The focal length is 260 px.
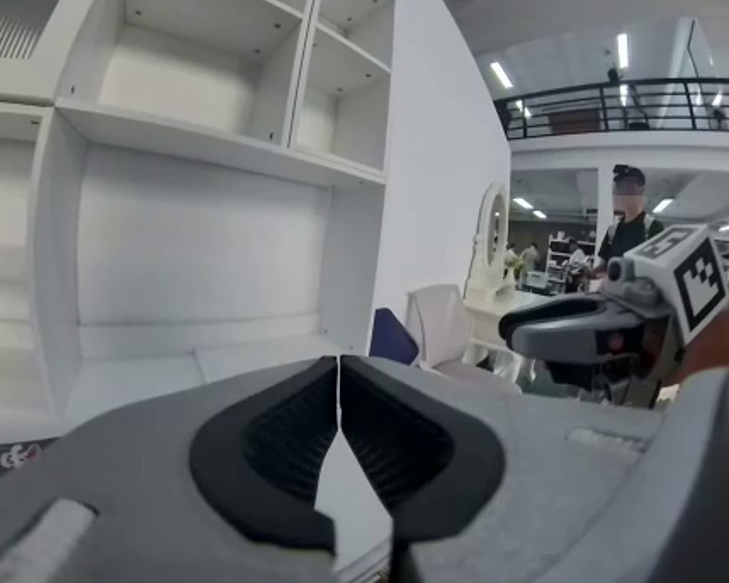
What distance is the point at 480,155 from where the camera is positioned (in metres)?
1.579

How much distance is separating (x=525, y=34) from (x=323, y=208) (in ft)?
19.303

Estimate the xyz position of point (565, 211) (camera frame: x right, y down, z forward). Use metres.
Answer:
(5.052, -1.722, 5.358)

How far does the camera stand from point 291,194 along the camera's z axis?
0.703m

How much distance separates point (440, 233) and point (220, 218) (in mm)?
1113

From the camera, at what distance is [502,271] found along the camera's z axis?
7.124ft

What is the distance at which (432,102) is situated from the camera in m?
1.085

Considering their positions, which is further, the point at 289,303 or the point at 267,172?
the point at 289,303

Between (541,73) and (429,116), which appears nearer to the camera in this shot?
(429,116)

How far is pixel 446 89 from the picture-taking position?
115.3cm

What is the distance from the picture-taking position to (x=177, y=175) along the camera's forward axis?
1.579 ft

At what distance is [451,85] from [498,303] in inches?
57.06

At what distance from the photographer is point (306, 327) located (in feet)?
2.780

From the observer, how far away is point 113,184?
38.7 cm

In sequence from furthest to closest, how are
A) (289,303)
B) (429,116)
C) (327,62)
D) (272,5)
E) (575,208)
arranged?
(575,208)
(429,116)
(289,303)
(327,62)
(272,5)

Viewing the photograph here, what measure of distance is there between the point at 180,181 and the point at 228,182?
12.3 cm

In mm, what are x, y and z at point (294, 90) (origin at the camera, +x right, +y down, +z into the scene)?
(-135, -389, 391)

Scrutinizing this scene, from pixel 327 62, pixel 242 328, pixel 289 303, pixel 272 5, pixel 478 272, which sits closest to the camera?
pixel 272 5

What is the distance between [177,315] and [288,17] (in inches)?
30.15

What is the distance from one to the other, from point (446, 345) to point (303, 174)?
1.136 m

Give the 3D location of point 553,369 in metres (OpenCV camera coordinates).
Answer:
(0.150, 0.069, 0.187)

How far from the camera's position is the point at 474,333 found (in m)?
1.600

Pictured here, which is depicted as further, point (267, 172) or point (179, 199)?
point (267, 172)
